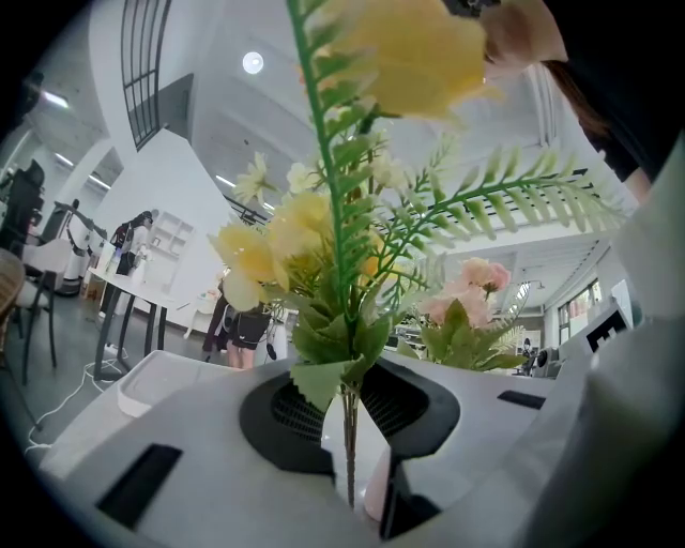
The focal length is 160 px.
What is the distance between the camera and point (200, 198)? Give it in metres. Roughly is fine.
Looks like 2.21m.
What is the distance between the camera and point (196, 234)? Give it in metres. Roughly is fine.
Looks like 2.21m.
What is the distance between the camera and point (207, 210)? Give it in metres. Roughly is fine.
Looks like 2.33m.
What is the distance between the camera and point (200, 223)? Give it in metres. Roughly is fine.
Looks like 2.25m.
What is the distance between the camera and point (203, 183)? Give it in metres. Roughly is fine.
Looks like 2.23m.
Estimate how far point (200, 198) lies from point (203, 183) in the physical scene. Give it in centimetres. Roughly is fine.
approx 33cm
